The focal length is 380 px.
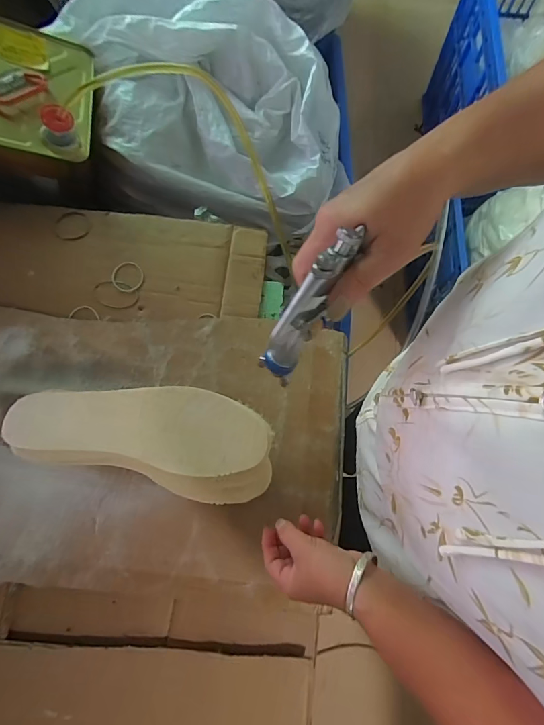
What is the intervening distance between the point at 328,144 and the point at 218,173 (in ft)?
0.775

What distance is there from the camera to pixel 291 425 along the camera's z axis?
1.780ft

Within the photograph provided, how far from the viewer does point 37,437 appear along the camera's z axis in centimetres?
40.7

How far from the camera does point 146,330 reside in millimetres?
557

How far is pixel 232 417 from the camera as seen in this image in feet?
1.459

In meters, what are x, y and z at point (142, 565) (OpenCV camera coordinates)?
(-0.165, 0.259, 0.485)

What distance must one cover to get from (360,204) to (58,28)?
74.9 cm

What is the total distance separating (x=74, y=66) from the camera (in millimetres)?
652

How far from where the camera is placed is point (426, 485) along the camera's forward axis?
0.826 feet

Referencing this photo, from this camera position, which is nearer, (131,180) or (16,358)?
(16,358)

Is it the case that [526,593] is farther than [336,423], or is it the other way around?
[336,423]

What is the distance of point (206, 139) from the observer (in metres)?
0.658

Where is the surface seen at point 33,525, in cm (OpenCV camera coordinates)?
(-30.3, 20.7, 48.3)

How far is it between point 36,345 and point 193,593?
1.314 ft

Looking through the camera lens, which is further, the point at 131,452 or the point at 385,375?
the point at 385,375

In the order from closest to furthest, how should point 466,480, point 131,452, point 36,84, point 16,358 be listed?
1. point 466,480
2. point 131,452
3. point 16,358
4. point 36,84

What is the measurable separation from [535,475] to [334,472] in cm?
35.4

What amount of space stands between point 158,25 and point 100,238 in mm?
350

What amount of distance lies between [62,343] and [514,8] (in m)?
1.796

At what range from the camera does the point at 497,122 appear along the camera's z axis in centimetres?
26.5

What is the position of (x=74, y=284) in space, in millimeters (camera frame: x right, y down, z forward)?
(-307, -121, 589)

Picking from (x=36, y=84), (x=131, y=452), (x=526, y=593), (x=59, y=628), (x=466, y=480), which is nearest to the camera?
(x=526, y=593)

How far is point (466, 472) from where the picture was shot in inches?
8.84
